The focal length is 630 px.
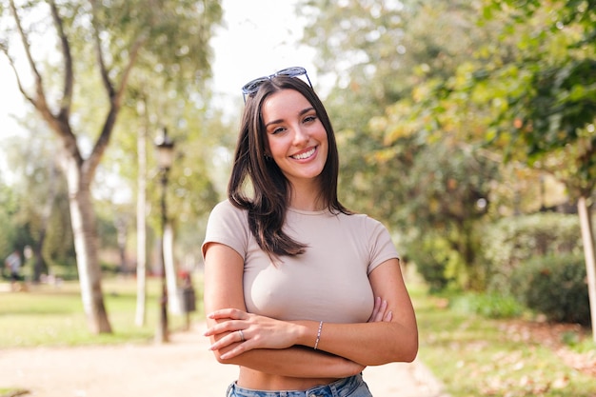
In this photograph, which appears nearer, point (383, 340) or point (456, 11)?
point (383, 340)

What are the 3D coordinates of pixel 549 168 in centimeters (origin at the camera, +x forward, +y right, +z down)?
(917, 369, -43)

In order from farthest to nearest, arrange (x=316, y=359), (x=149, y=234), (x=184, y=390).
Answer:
(x=149, y=234), (x=184, y=390), (x=316, y=359)

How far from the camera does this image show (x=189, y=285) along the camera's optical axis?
1611cm

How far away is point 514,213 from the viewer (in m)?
20.0

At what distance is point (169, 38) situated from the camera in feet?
38.6

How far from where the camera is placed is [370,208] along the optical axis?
17109 millimetres

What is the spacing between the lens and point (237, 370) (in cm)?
891

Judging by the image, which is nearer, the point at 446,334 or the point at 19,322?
the point at 446,334

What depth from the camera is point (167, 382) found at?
8430 millimetres

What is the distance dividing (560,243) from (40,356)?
34.7 ft

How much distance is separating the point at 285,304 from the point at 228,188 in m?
0.55

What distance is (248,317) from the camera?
7.16ft

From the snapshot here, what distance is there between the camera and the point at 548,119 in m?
5.82

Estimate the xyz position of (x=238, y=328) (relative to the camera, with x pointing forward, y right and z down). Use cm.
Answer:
(216, -20, 45)

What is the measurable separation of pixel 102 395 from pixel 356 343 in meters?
6.32

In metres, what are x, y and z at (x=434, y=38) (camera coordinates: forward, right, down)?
(14.56, 3.17, -3.72)

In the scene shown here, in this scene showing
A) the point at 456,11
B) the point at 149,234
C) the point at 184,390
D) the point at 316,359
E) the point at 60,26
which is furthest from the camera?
the point at 149,234

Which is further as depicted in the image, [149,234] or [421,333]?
[149,234]

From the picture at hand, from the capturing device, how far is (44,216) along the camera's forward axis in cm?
2491

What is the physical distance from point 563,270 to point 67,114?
31.4ft

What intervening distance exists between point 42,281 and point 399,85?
22.6 m

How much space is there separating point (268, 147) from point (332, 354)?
85cm
